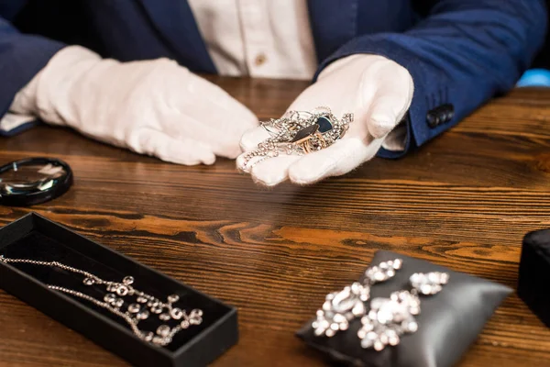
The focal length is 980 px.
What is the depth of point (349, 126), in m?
0.741
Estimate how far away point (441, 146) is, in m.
0.805
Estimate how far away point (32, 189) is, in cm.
75.0
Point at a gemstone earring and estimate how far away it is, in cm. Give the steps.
Pixel: (398, 311)
Opposite edges: (361, 346), (445, 272)
Span in pixels = sqrt((445 - 361)^2 + (346 - 272)^2) = 112 px
Physical span: about 6.5 cm
Depth = focal length * physical span / span in pixels = 980 * 6.5 / 112 = 56.9 cm
